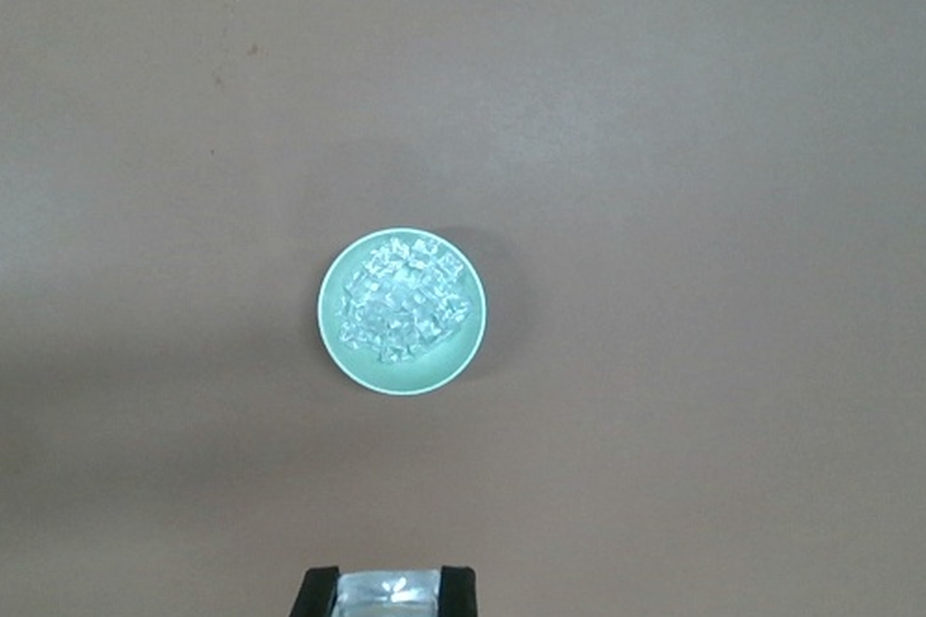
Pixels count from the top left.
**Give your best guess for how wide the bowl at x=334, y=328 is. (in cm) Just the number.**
13.7

